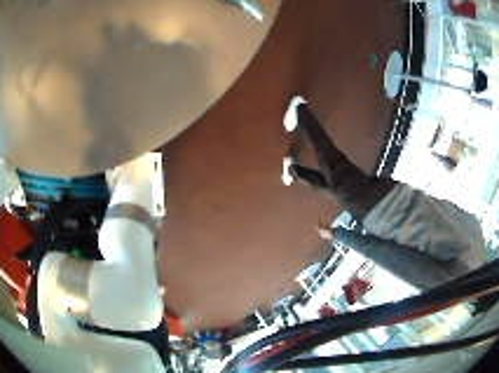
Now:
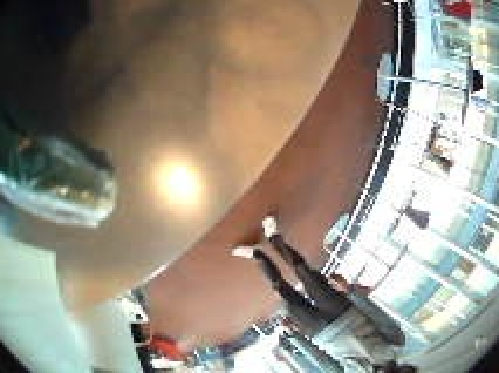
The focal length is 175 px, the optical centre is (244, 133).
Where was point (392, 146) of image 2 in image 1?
[399, 144]
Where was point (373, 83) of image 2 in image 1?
[380, 80]
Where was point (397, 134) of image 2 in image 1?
[402, 132]
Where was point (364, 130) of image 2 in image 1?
[371, 125]
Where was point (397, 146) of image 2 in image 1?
[404, 144]
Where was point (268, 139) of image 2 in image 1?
[221, 82]
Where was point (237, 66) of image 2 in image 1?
[212, 63]
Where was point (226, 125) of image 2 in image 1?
[209, 77]
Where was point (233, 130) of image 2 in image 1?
[211, 78]
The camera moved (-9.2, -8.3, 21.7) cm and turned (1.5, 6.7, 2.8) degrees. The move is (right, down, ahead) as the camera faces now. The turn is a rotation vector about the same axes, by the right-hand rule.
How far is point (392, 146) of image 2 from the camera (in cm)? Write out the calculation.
Match in image 1: (399, 144)
Lens distortion: too large to triangulate
Depth ≈ 195.6 cm
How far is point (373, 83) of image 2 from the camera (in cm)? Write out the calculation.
Match in image 1: (380, 80)
Lens distortion: too large to triangulate
Depth ≈ 167.2 cm
